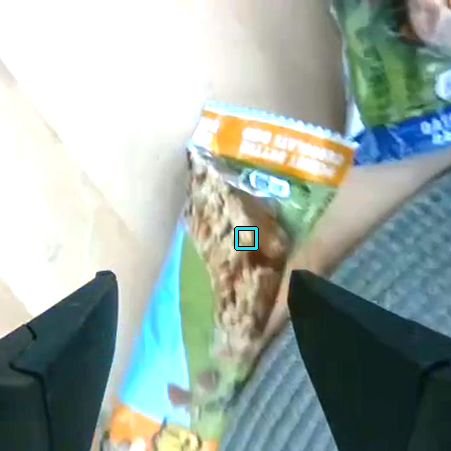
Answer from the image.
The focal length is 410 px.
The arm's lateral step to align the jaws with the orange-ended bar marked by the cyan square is 0.8 centimeters right.
